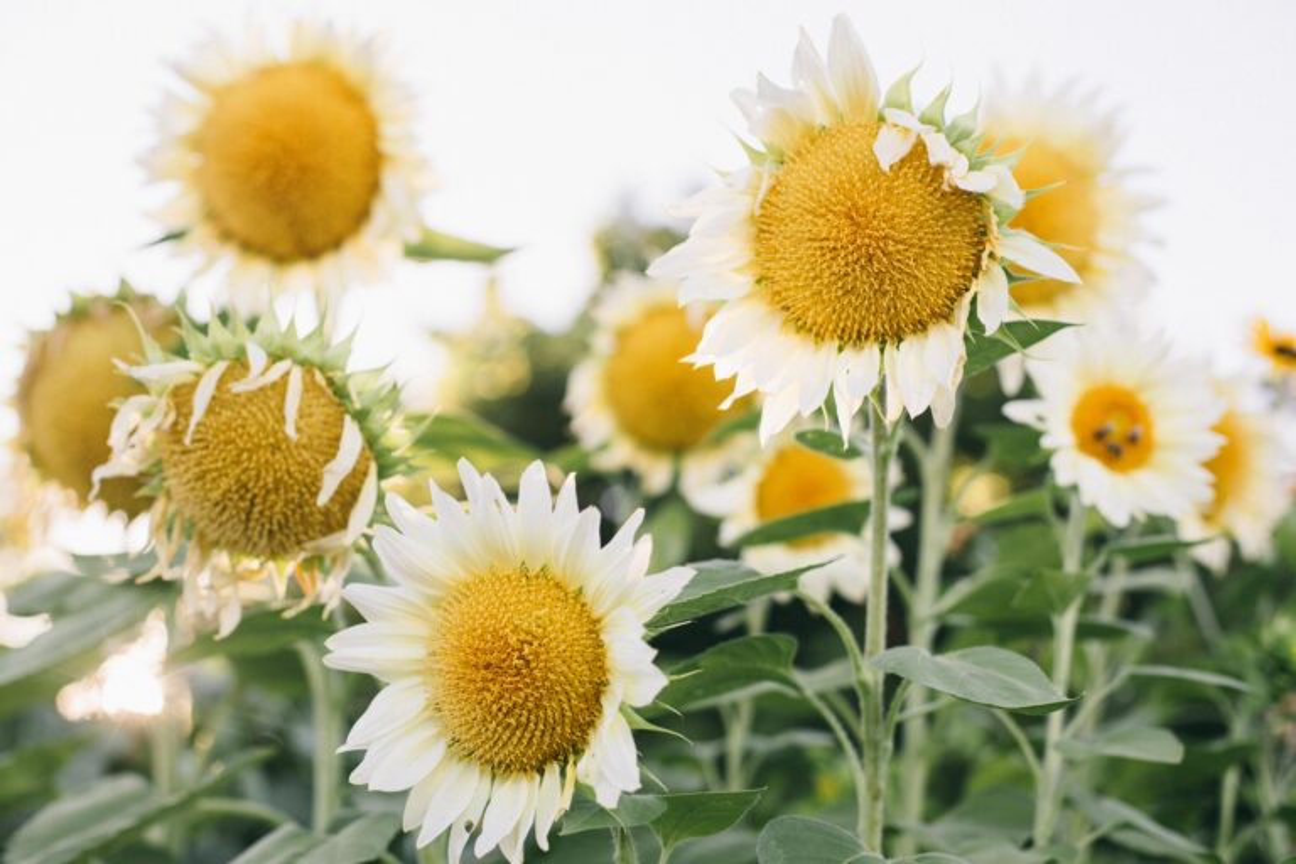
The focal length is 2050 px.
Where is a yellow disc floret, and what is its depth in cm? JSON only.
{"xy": [866, 240], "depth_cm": 79.5}
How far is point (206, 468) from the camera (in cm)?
91.0
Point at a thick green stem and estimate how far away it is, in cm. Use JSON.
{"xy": [878, 642], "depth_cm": 83.1}
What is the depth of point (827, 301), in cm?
81.0
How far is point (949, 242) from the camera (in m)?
0.791
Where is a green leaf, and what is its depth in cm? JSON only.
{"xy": [977, 677], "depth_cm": 78.0}
